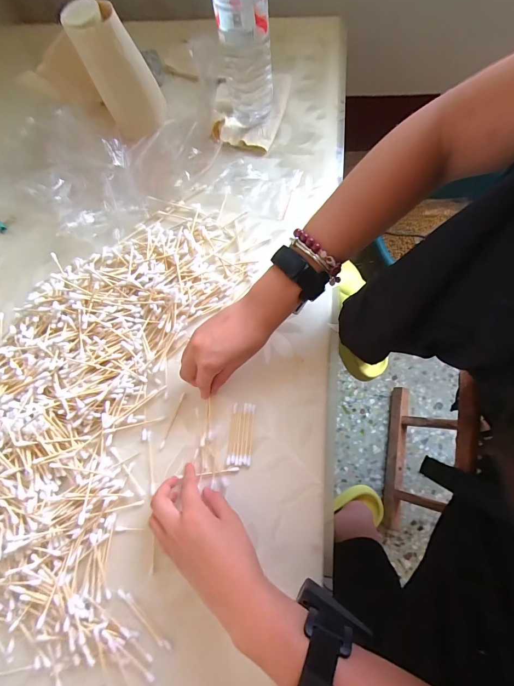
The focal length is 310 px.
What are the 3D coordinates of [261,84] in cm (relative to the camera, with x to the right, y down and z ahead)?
(0.8, -34.1, 42.9)

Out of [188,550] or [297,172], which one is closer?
[188,550]

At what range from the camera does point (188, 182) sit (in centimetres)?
46.5

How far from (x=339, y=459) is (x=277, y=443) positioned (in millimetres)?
424

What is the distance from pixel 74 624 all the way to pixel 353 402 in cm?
61.5

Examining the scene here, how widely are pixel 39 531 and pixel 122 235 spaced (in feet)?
1.209

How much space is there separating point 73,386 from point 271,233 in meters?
0.313

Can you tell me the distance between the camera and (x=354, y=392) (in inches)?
29.46

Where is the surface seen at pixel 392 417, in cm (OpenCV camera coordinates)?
(32.1, 17.7, 71.7)

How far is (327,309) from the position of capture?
0.392m

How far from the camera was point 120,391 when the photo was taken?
37.4 cm

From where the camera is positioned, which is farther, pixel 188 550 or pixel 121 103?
pixel 121 103

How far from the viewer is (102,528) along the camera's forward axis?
13.45 inches

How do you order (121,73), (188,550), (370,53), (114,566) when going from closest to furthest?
1. (188,550)
2. (114,566)
3. (121,73)
4. (370,53)

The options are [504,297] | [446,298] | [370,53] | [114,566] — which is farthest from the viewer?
[370,53]

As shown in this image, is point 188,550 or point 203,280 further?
point 203,280

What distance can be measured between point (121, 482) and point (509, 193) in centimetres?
42.5

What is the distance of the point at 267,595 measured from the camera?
0.801ft

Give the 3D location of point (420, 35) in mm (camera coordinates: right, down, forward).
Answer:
(241, -447, 463)

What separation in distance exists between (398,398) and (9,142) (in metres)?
0.841

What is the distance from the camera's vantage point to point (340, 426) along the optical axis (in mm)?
730

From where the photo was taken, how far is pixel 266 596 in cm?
24.3

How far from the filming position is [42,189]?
44.6cm
